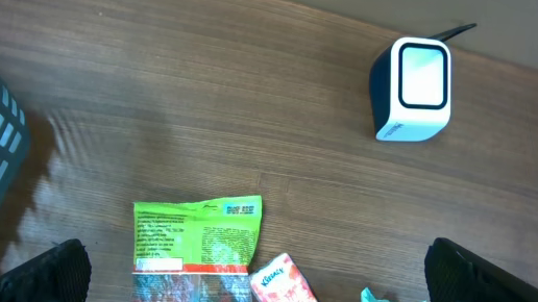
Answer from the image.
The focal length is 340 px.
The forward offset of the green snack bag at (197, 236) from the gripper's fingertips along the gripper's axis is 8 inches.
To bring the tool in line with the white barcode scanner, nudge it right.
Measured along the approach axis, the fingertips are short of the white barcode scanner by 14 inches.
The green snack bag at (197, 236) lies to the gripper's left.
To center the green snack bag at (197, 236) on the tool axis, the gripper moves 3 inches to the left and 7 inches down.
